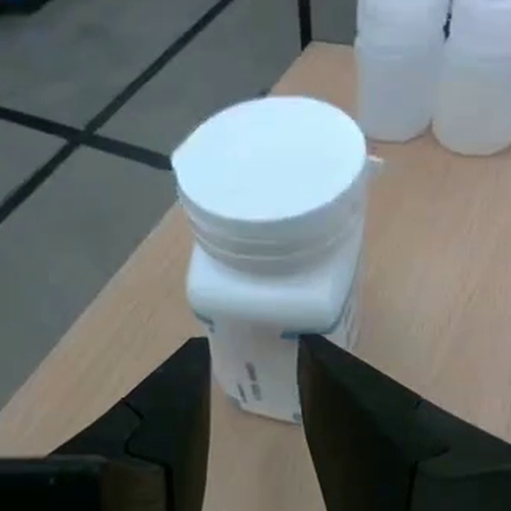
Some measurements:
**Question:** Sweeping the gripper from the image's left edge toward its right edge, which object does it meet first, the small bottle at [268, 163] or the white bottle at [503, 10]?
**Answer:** The small bottle

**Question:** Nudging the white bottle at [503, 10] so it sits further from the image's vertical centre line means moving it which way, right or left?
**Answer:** Right

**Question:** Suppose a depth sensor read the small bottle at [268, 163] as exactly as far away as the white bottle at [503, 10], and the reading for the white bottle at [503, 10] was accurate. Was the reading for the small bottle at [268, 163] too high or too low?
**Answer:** Too high

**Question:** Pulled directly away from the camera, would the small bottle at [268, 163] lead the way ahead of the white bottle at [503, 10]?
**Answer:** No

